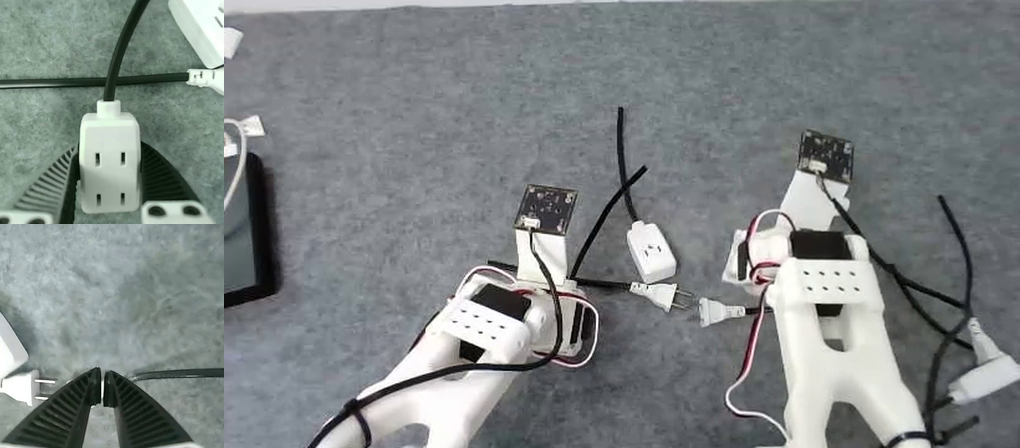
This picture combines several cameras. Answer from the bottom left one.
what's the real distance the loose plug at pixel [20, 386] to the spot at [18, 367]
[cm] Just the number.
1.4
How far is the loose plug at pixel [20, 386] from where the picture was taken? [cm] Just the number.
16.3
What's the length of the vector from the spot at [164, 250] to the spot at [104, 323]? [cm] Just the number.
6.1
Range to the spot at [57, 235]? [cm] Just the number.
15.8
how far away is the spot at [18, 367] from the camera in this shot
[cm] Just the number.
16.1
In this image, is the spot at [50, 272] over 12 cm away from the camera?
yes
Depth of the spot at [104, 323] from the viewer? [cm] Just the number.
16.1
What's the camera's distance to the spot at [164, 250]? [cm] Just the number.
14.9
